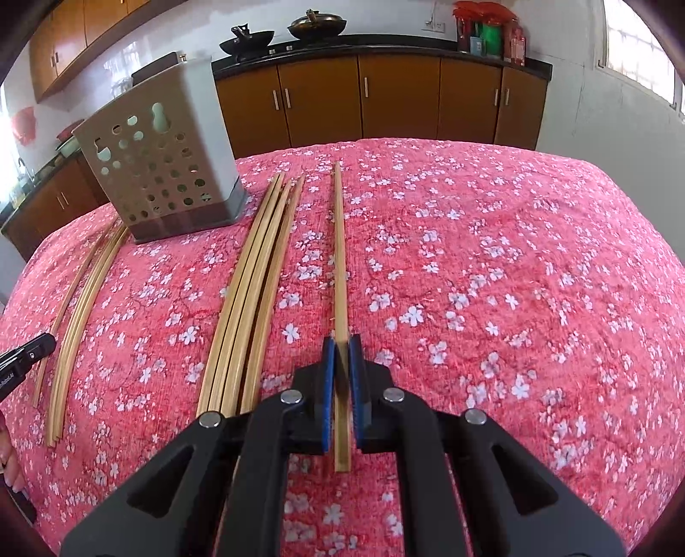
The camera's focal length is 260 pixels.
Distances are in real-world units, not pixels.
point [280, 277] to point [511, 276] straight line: 15.2 centimeters
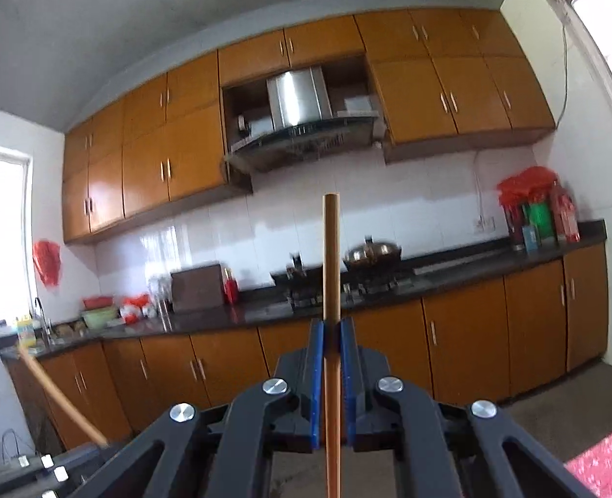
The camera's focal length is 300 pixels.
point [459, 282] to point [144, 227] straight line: 220.1 centimeters
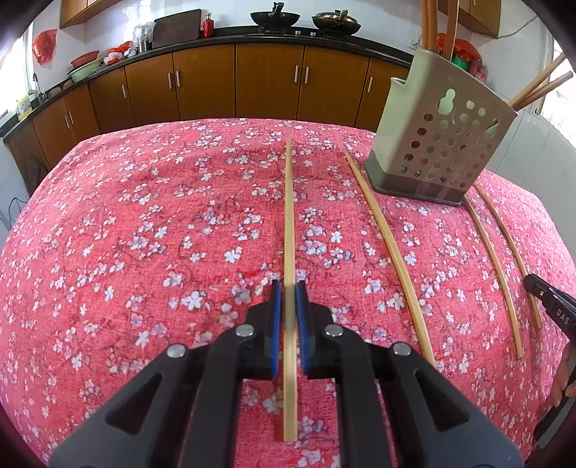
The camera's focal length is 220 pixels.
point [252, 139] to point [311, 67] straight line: 111.6 centimeters
